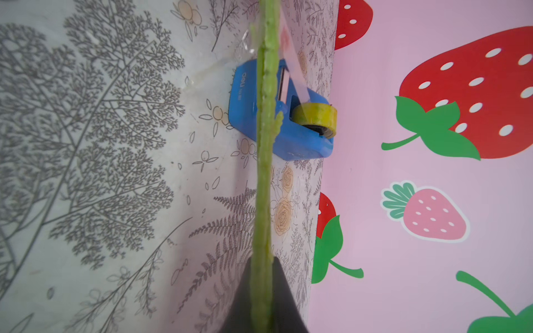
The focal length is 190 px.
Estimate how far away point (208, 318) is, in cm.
13.7
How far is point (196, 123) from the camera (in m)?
0.127
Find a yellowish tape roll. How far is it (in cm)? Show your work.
Position in the image: (315, 116)
Edge pixels: (297, 106), (336, 125)
Span in the image = √((336 - 297)² + (125 - 106)²) = 43 px
True span ≈ 3.8 cm
Depth = focal length × true span / span in the image = 190 × 3.8 / 43 = 16.8 cm
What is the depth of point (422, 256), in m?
0.257
